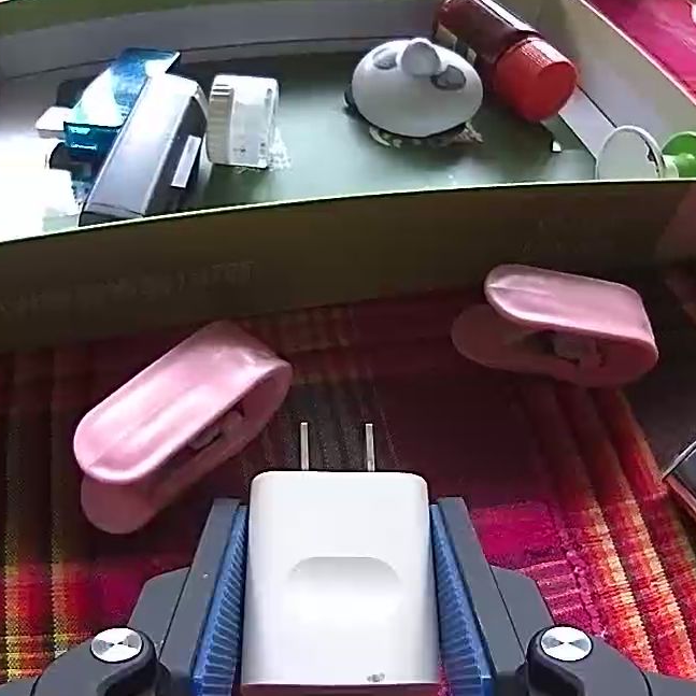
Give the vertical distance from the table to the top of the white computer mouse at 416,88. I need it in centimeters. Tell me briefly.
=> Its top is 2.7 centimeters up.
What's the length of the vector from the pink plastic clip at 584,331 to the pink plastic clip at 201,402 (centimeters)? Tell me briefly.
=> Around 8.4 centimeters.
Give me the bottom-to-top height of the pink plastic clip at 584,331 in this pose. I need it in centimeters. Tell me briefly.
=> It stands 2.4 centimeters high.
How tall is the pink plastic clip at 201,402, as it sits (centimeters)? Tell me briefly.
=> It stands 2.4 centimeters high.
